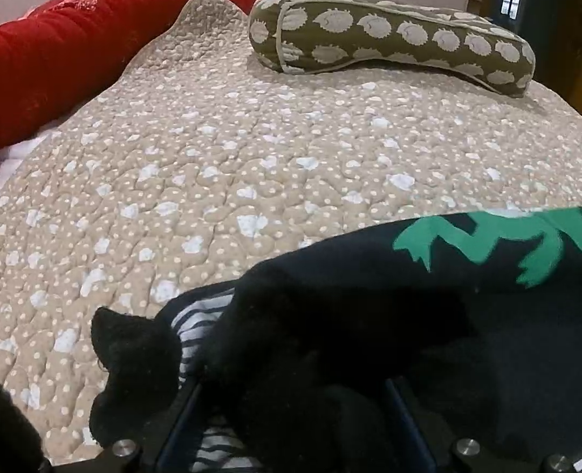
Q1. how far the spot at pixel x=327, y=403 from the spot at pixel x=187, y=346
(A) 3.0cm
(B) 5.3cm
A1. B

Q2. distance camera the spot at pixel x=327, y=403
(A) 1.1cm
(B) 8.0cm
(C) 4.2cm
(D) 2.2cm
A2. B

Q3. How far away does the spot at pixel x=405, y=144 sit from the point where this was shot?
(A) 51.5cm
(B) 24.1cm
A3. B

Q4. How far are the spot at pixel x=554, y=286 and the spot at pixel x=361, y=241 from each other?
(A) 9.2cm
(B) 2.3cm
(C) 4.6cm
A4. A

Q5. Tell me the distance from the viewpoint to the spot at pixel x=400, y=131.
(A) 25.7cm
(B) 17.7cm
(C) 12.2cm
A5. A

